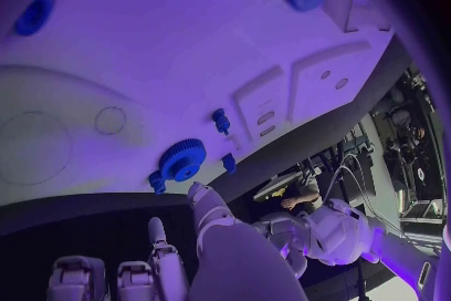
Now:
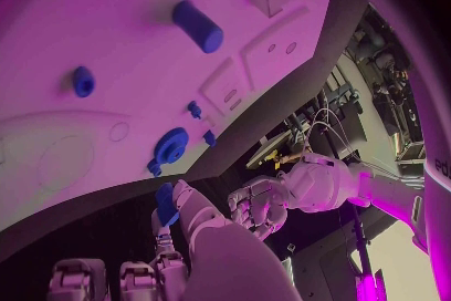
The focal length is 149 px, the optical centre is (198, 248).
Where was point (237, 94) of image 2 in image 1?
[272, 119]
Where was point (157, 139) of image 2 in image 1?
[165, 148]
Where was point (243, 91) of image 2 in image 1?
[280, 117]
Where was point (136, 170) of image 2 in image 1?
[133, 180]
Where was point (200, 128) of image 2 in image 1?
[221, 148]
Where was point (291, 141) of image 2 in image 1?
[300, 182]
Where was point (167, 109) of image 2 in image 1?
[186, 107]
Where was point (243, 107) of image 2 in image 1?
[273, 137]
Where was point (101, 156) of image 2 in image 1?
[83, 151]
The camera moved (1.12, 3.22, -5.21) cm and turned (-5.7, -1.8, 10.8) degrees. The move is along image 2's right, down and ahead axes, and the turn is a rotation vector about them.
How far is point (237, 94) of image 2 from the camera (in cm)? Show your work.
Match in image 1: (272, 119)
Lens distortion: too large to triangulate
Depth by eye ≈ 18.6 cm
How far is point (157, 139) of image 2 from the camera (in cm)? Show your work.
Match in image 1: (165, 148)
Lens distortion: too large to triangulate
Depth by eye ≈ 19.1 cm
